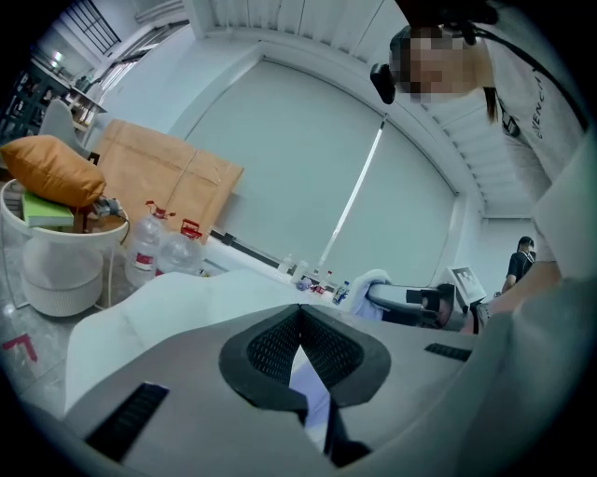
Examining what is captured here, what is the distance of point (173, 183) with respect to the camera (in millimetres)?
861

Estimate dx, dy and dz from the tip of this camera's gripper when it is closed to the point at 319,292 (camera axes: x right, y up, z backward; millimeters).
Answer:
(183, -434, -1080)

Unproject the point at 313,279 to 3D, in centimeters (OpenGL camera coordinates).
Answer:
(16.1, -42.4, -138.4)

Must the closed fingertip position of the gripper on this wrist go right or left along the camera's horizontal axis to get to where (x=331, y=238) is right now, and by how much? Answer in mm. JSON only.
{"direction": "right", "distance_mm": 329}

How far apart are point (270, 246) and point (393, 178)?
5.401 ft

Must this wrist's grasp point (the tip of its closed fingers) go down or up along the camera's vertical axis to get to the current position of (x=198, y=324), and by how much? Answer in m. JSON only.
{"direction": "down", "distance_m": 0.203}

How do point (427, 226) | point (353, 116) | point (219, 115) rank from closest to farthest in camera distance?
point (219, 115) < point (353, 116) < point (427, 226)

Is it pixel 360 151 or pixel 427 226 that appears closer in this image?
pixel 360 151

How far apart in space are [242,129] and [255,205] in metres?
0.84

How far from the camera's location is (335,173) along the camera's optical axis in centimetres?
135.2

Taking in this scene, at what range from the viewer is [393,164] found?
4.788 ft

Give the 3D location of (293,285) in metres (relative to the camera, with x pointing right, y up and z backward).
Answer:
(-0.038, -0.411, -1.154)

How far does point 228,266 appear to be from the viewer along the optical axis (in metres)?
1.00

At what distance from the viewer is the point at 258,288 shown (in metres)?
0.50

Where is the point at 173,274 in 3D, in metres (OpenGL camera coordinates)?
(-0.378, -0.114, -0.341)

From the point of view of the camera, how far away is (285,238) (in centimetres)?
131.6

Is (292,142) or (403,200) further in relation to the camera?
(403,200)

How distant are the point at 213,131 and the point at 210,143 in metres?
0.15

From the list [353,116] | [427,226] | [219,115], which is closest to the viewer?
[219,115]

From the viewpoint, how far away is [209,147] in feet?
3.75

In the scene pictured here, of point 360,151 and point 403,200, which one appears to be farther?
point 403,200

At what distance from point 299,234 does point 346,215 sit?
523mm

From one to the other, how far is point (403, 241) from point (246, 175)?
195.0cm

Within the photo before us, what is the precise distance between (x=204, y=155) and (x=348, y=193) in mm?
1367

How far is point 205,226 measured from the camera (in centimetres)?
91.4

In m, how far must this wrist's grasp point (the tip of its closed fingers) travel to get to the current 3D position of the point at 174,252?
0.88

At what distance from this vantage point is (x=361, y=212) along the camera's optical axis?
142.1cm
